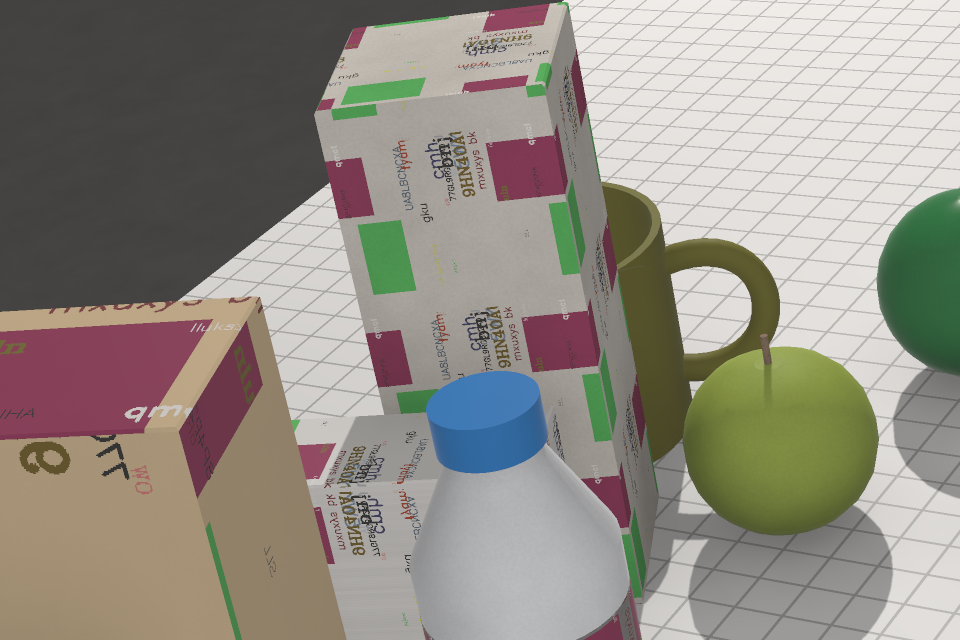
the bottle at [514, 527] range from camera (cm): 71
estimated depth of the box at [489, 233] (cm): 83
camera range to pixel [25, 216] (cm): 320
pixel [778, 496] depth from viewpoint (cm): 88
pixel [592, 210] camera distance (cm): 87
